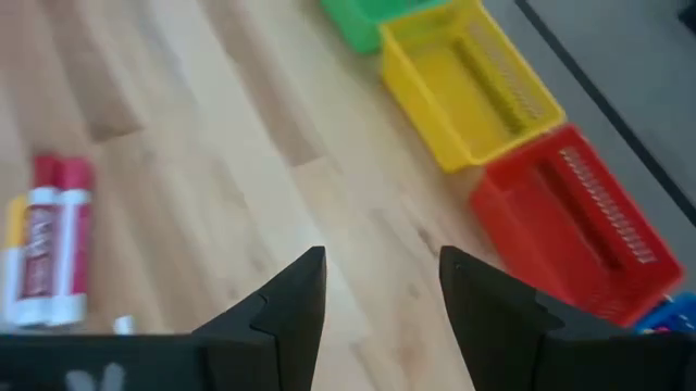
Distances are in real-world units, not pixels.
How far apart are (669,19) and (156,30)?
262.0cm

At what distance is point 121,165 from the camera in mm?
281

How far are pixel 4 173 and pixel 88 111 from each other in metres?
0.073

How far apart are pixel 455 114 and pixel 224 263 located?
10.18 inches

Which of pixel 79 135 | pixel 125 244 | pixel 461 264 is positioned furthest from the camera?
pixel 79 135

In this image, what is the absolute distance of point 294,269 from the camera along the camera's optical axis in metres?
0.087

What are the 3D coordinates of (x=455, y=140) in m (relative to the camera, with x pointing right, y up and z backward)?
(0.086, 0.046, -0.286)

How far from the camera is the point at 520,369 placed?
0.212 ft

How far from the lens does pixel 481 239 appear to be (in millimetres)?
320

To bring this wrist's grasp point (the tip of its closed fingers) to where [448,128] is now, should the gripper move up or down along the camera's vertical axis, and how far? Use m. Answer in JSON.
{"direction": "up", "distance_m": 0.075}

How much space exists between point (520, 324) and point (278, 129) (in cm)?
28.4

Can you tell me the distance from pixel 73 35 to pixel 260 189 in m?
0.220

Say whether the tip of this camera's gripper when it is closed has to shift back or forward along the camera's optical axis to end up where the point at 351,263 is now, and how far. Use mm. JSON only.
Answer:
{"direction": "forward", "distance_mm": 181}

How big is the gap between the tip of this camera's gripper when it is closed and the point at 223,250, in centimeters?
19.9

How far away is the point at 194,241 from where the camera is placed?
0.893 ft

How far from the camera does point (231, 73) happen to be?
12.92 inches

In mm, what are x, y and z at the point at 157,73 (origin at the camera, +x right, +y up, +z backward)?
(-172, 111, -314)

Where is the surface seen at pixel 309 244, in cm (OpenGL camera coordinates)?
(-3.2, -3.9, -28.9)

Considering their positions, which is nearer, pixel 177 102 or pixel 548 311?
pixel 548 311

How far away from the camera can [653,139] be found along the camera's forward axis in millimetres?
1592

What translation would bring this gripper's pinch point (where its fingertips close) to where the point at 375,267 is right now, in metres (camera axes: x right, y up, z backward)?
(0.012, -0.040, -0.184)

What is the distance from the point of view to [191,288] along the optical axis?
26.1 cm

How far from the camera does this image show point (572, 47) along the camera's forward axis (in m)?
1.694

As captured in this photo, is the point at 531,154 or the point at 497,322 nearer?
the point at 497,322

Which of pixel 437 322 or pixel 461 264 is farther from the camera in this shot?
pixel 437 322

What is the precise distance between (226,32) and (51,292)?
26.3 cm

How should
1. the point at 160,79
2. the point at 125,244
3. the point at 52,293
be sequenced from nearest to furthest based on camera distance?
1. the point at 52,293
2. the point at 125,244
3. the point at 160,79
